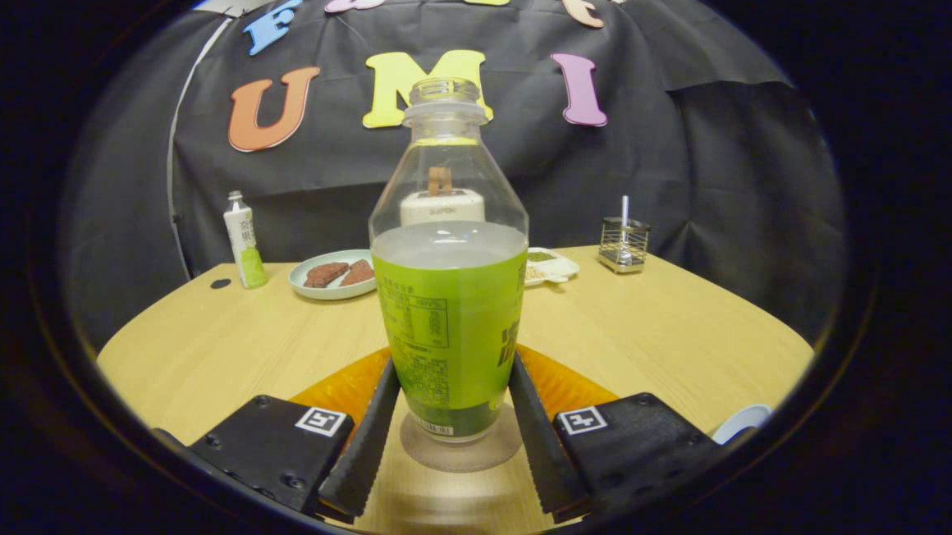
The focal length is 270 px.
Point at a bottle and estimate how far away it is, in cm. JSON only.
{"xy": [450, 220], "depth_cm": 8.8}
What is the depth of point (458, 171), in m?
0.093
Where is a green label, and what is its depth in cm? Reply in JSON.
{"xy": [450, 308], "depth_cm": 8.5}
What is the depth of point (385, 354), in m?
0.132
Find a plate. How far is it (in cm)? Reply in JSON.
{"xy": [334, 291], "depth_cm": 35.8}
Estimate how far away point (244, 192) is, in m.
0.535
